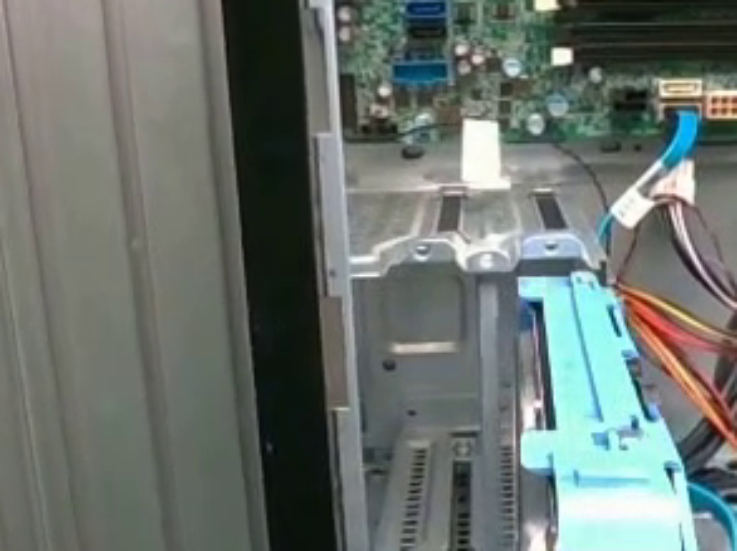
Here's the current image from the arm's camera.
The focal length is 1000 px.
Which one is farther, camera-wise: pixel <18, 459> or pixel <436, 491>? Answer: pixel <18, 459>
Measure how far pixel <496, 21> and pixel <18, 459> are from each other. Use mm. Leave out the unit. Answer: 303
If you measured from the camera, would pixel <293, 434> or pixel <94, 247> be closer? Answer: pixel <293, 434>
